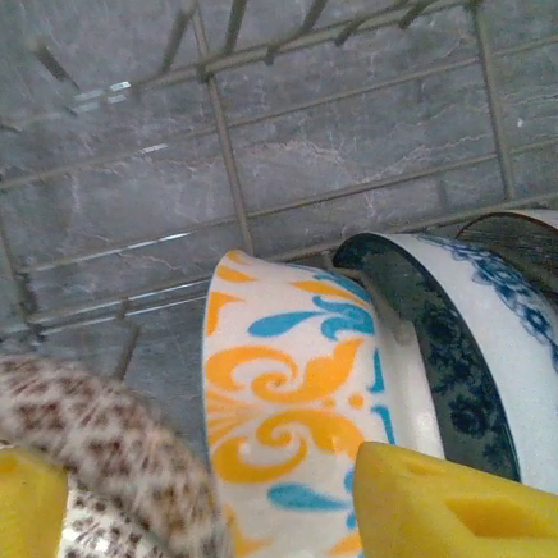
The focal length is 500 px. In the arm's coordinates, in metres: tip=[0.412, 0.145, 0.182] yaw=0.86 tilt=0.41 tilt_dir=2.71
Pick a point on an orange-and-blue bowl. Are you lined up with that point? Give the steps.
Orange-and-blue bowl: pixel (294, 398)
Spot straight below the gripper: (227, 408)
Offset right in the image ~ 0.016 m
Offset up in the image ~ 0.002 m
Image right, in the arm's axes = (cos(yaw), sin(yaw)) = (cos(0.86), sin(0.86)) = (0.652, 0.758)
Image up, in the arm's axes = (-sin(yaw), cos(yaw)) = (-0.758, 0.652)
Move = offset right * image right + offset up * image up = 0.016 * (0.652, 0.758) + 0.002 * (-0.758, 0.652) = (0.009, 0.013) m
New position = tip + move = (0.412, 0.145) + (0.009, 0.013) = (0.421, 0.158) m
Distance to move = sqrt(0.009**2 + 0.013**2) = 0.016 m
Lined up (within 0.02 m)? 0.016 < 0.02, so yes
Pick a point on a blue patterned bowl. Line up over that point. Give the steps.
Blue patterned bowl: pixel (499, 346)
Spot straight below the gripper: (227, 408)
Offset right in the image ~ 0.065 m
Offset up in the image ~ 0.016 m
Image right, in the arm's axes = (cos(yaw), sin(yaw)) = (cos(0.86), sin(0.86)) = (0.652, 0.758)
Image up, in the arm's axes = (-sin(yaw), cos(yaw)) = (-0.758, 0.652)
Move = offset right * image right + offset up * image up = 0.065 * (0.652, 0.758) + 0.016 * (-0.758, 0.652) = (0.030, 0.060) m
New position = tip + move = (0.412, 0.145) + (0.030, 0.060) = (0.442, 0.205) m
Distance to move = sqrt(0.030**2 + 0.060**2) = 0.067 m
Lined up already (within 0.02 m)? 0.067 >= 0.02, so no
